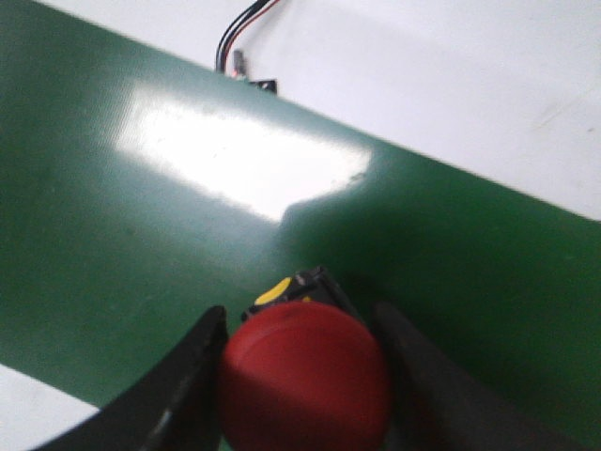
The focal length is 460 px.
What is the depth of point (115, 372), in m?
0.197
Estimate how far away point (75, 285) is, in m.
0.198
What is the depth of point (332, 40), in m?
0.269
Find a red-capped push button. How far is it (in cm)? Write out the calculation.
Pixel: (305, 383)
Endpoints: (221, 358), (385, 358)
Apparent size = 385 - 221 = 164 px
Physical size: about 3.3 cm
Distance from the camera = focal length * physical size / apparent size = 460 * 3.3 / 164 = 9.3 cm
